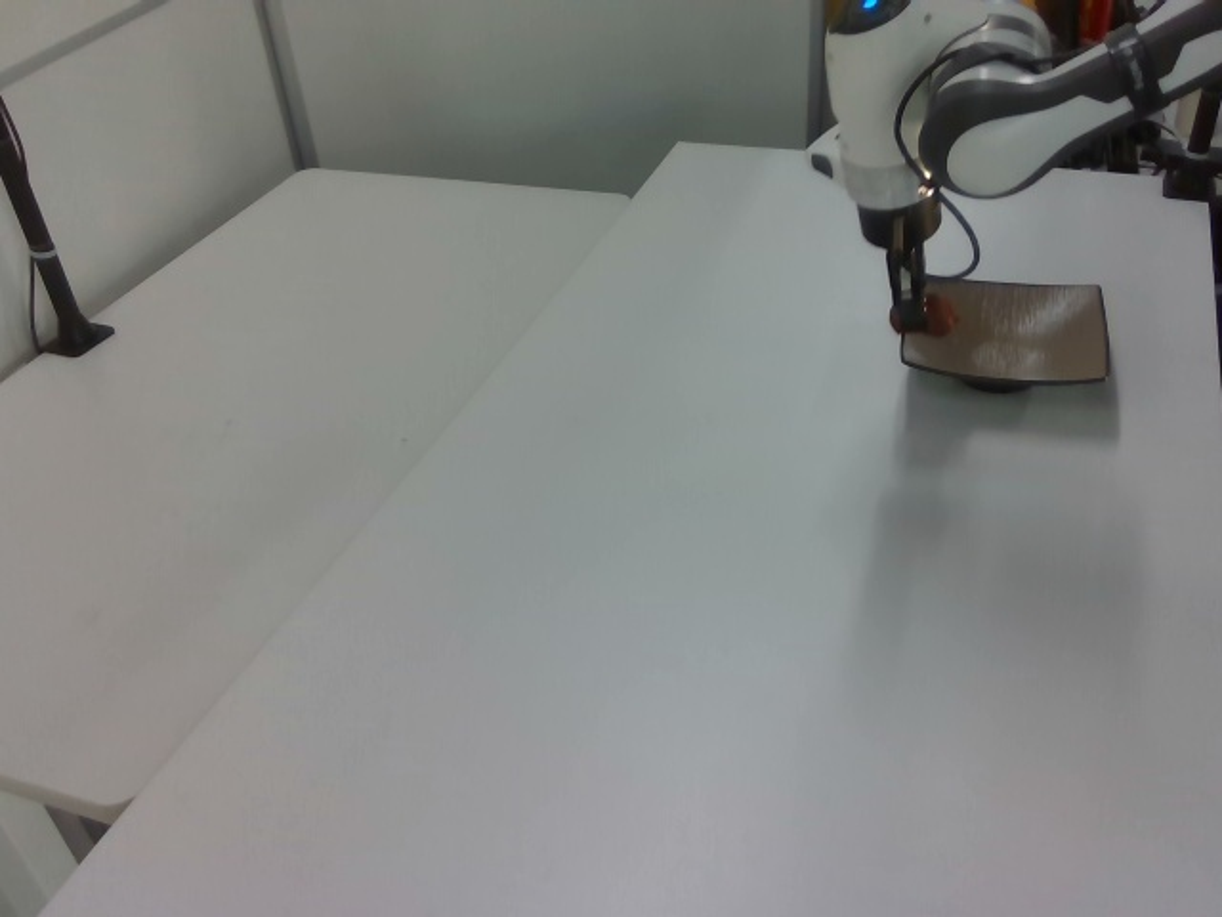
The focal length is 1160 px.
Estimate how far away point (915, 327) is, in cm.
118.6
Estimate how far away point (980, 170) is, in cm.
89.6
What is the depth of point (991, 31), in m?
0.927
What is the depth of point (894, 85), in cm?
95.4
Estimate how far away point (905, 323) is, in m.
1.192
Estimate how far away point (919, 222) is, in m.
1.069
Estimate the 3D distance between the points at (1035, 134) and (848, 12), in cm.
19.2
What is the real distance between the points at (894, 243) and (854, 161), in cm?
9.6
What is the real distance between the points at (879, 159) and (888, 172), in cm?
1.6
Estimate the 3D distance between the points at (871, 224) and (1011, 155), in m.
0.210
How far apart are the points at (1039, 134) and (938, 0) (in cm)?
15.6
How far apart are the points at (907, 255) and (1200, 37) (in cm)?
32.6
